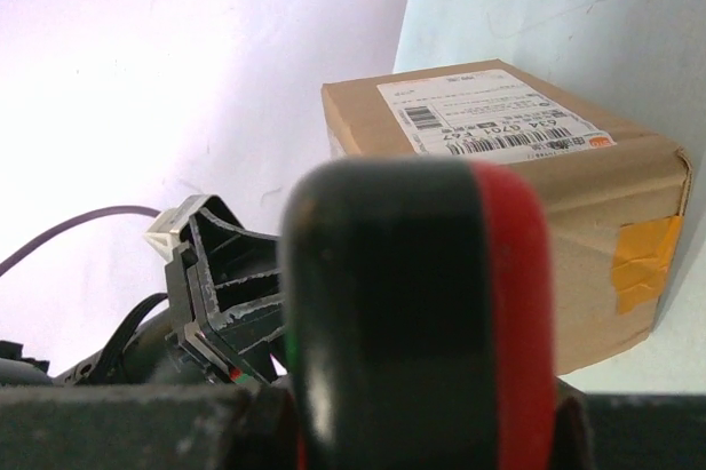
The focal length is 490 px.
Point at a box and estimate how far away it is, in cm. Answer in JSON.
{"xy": [605, 170], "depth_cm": 17.9}
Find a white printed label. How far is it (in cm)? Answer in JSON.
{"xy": [474, 114], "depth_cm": 21.1}
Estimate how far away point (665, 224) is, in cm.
19.8
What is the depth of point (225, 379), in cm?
21.5
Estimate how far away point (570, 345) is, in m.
0.22
